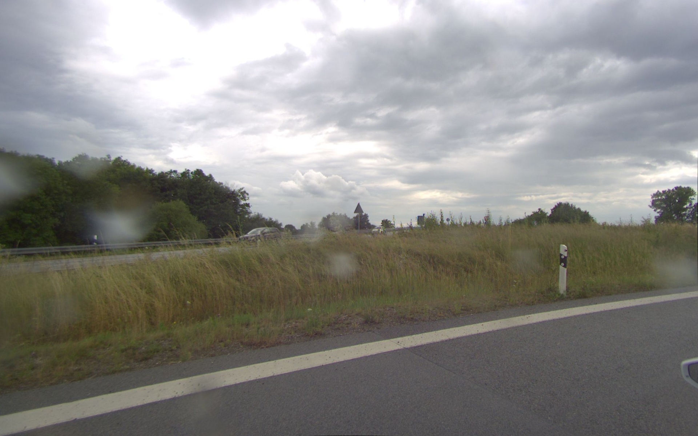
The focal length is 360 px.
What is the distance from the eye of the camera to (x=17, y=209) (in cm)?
2826

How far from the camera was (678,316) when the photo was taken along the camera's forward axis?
5.64 metres

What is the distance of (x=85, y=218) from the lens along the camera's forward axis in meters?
33.3

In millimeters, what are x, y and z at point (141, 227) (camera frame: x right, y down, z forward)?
(-24731, 745, 42043)

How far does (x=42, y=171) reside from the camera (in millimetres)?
30262

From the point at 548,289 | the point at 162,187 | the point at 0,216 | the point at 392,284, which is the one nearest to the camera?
the point at 548,289

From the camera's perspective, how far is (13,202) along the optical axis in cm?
2826

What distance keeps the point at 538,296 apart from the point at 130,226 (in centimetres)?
5019

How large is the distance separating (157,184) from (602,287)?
77.7 m

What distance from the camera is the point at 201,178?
74387 mm

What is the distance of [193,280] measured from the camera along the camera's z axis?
810 centimetres

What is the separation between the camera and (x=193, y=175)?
72925mm

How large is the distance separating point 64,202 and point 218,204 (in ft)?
136

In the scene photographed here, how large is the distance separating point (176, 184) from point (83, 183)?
40277 mm

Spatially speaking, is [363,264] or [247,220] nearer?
[363,264]

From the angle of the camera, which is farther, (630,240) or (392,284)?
(630,240)

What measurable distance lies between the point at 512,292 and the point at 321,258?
17.6 ft

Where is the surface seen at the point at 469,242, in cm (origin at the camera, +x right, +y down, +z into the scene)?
(464, 82, 1409)

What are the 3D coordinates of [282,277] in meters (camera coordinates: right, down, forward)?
(-1.70, 1.33, 8.76)

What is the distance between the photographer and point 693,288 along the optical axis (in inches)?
320

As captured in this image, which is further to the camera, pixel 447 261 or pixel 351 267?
pixel 447 261

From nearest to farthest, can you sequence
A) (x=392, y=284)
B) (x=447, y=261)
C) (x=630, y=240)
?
(x=392, y=284)
(x=447, y=261)
(x=630, y=240)

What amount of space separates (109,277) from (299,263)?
433 centimetres
